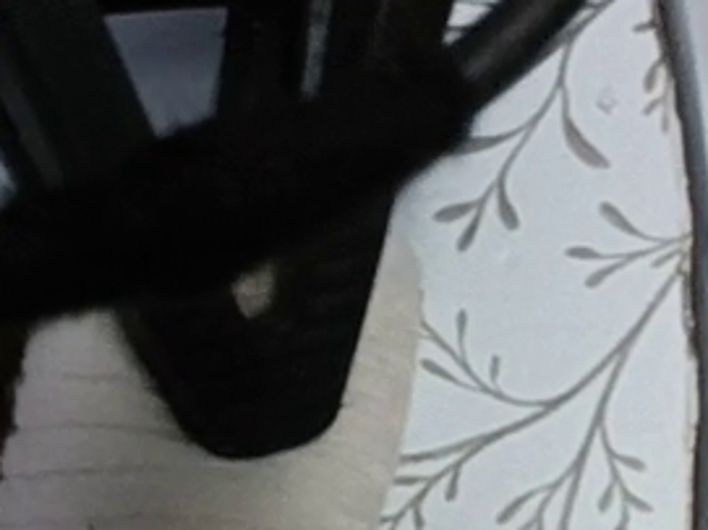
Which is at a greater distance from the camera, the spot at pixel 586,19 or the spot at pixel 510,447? spot at pixel 586,19
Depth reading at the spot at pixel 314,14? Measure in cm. 9.8
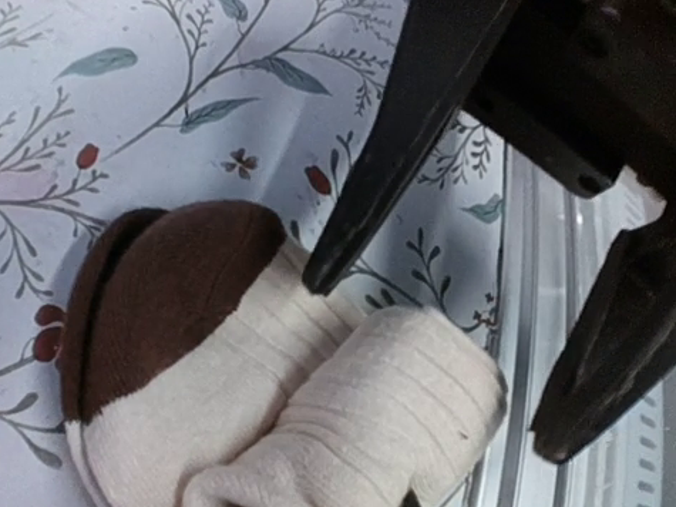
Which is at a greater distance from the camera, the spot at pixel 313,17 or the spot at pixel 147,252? spot at pixel 313,17
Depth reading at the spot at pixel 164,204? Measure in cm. 12.2
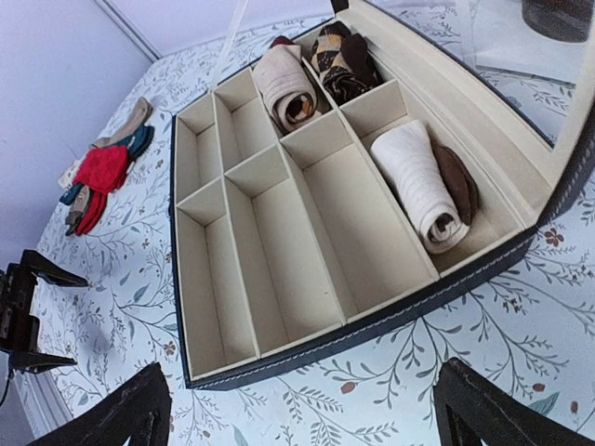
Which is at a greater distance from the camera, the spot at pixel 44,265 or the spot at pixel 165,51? spot at pixel 165,51
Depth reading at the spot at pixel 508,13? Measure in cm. 23.7
